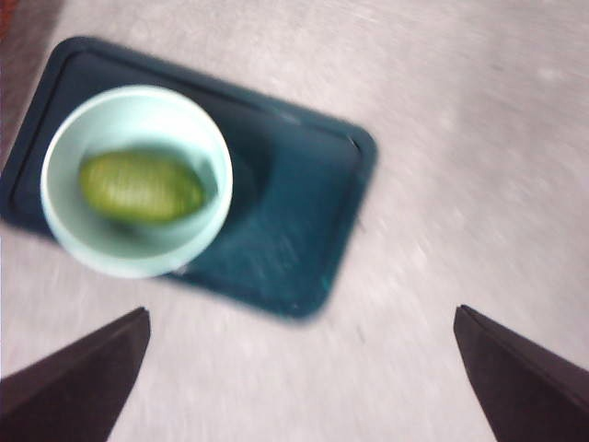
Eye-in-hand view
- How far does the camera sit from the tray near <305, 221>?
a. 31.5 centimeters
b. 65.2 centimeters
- a. 31.5 centimeters
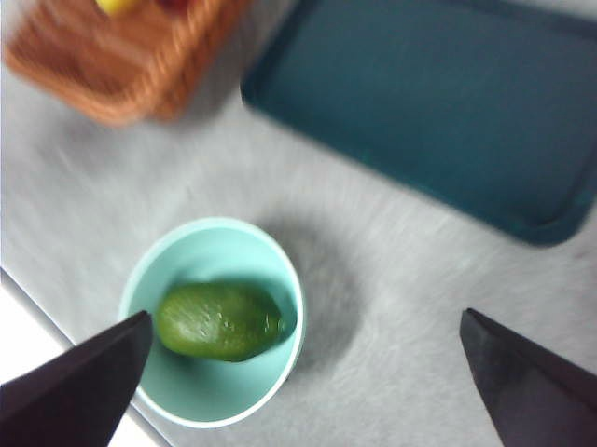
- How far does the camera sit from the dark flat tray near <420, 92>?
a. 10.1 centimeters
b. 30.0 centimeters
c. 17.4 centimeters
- b. 30.0 centimeters
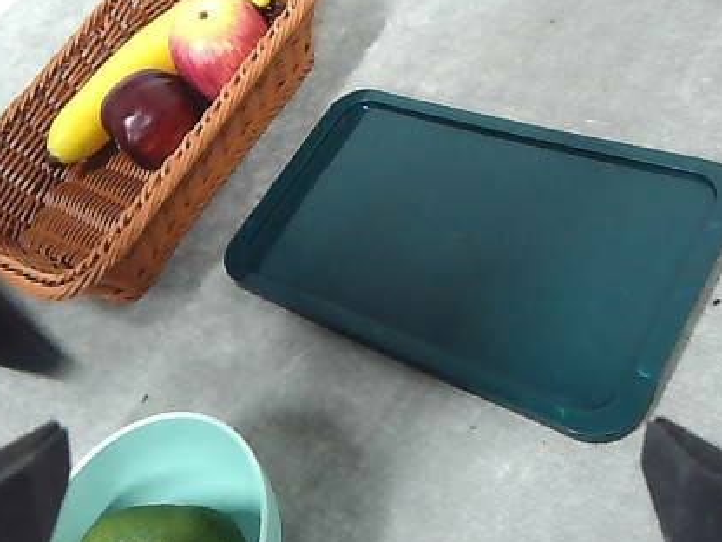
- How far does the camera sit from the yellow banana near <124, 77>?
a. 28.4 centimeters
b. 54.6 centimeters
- b. 54.6 centimeters
